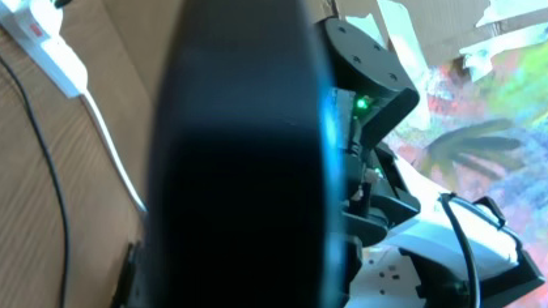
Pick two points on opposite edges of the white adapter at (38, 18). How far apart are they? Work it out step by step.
Real size: about 6.3 cm
Edges: (16, 39), (53, 4)
Size in the image = sqrt((53 - 16)^2 + (39 - 4)^2) = 51 px
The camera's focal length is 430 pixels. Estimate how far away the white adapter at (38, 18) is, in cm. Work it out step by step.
Depth = focal length * real size / size in the image = 430 * 6.3 / 51 = 53.1 cm
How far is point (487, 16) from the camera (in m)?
0.87
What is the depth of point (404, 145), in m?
1.00
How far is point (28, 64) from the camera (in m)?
0.54
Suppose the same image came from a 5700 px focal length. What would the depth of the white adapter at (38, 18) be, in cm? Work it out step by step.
Depth = focal length * real size / size in the image = 5700 * 6.3 / 51 = 704.1 cm
